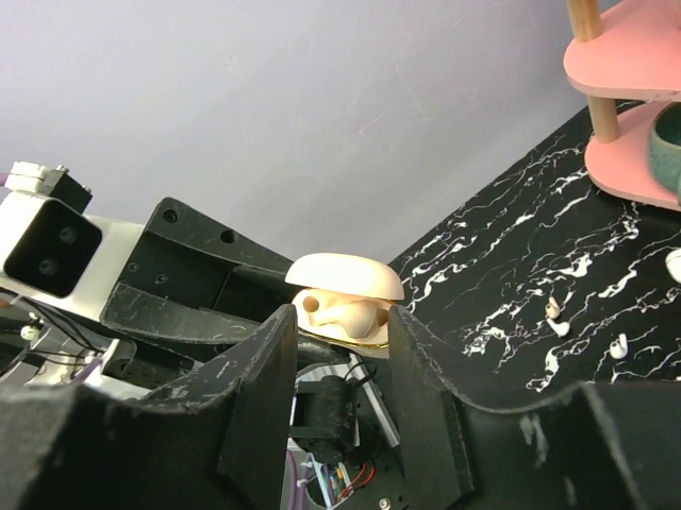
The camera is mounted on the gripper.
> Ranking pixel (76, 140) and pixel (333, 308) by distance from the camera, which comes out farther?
pixel (76, 140)
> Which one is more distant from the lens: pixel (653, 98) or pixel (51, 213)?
Looks like pixel (653, 98).
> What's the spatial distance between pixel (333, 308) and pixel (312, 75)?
Best guess: 50.0 centimeters.
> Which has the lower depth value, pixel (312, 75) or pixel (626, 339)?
Pixel (626, 339) sits closer.
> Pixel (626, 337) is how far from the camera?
I'd say 47.2 centimeters.
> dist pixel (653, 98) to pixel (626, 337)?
Roughly 25.9 centimeters.
